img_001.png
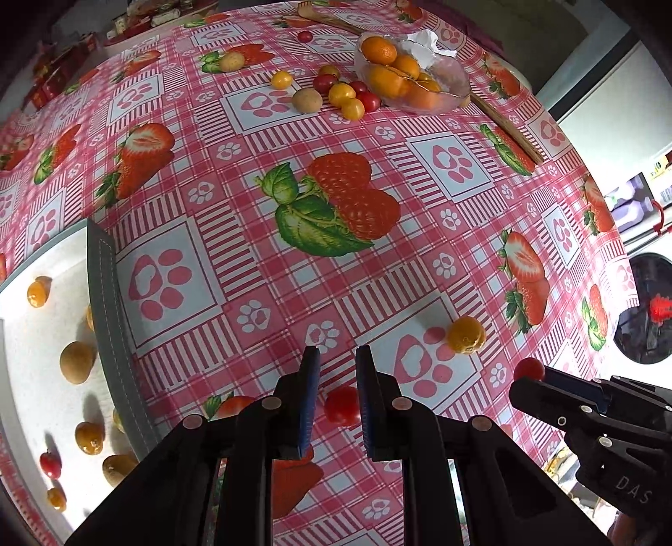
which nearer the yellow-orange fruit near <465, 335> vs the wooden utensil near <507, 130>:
The yellow-orange fruit
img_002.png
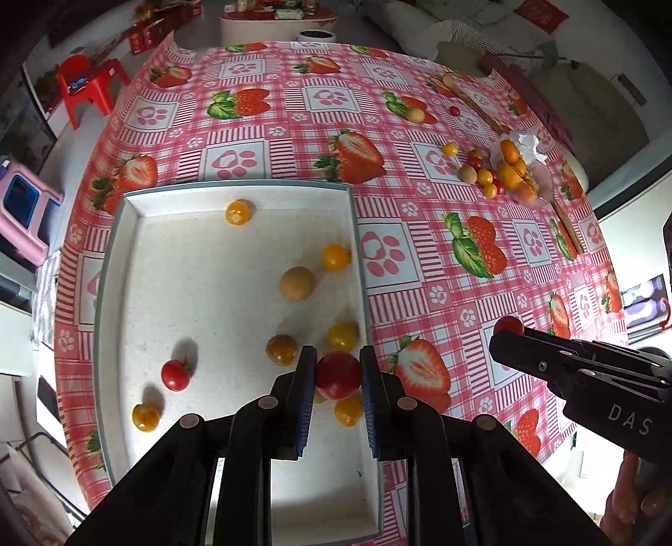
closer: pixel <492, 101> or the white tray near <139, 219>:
The white tray near <139, 219>
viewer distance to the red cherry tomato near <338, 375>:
5 inches
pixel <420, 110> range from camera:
12 inches
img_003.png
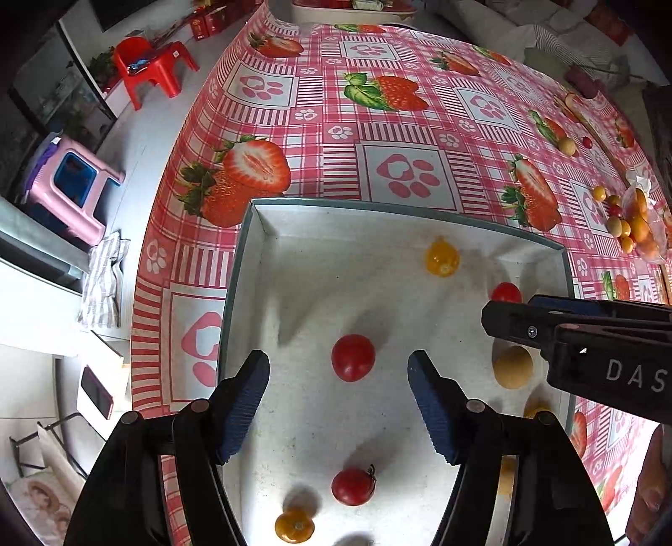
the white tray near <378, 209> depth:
5 inches
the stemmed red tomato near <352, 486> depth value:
4 inches
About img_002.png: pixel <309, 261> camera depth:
8 inches
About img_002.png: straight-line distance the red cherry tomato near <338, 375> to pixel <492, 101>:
28 inches
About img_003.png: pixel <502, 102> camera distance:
9 inches
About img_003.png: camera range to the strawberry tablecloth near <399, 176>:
7 inches
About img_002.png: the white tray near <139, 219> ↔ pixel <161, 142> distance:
5 inches
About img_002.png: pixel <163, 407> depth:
6 inches
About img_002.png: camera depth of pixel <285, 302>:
8 inches
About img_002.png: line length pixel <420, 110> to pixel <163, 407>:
18 inches
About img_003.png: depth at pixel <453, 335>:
6 inches
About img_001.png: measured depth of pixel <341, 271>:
6 inches
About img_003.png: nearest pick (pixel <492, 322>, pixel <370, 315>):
Pixel <492, 322>
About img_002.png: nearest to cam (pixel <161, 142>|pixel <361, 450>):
Pixel <361, 450>
